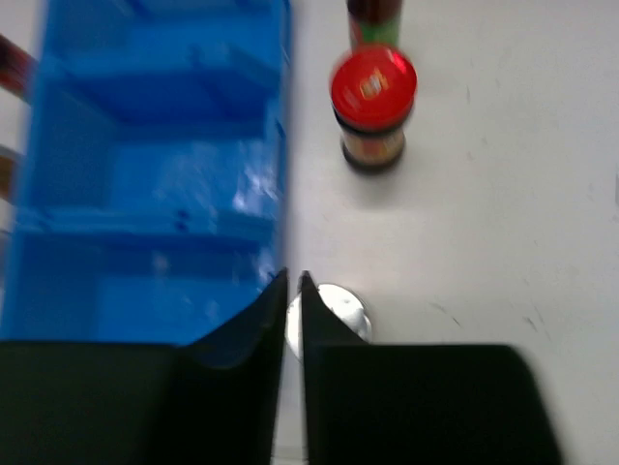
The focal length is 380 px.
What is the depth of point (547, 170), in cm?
38.4
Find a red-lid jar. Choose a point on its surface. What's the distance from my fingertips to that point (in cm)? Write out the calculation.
Where the fingertips would meet: pixel (293, 280), depth ≈ 14.9 cm
Red-lid jar: pixel (374, 77), depth ≈ 28.6 cm
Ahead = object depth − fingertip depth = 28.6 − 14.9 = 13.7 cm
Right of the fingertips ≈ 5.6 cm
Down from the fingertips ≈ -13.8 cm
Total distance = √(ahead² + right² + down²) = √(13.7² + 5.6² + (-13.8)²) = 20.2 cm
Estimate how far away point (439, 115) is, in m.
0.411
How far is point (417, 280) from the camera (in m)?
0.388
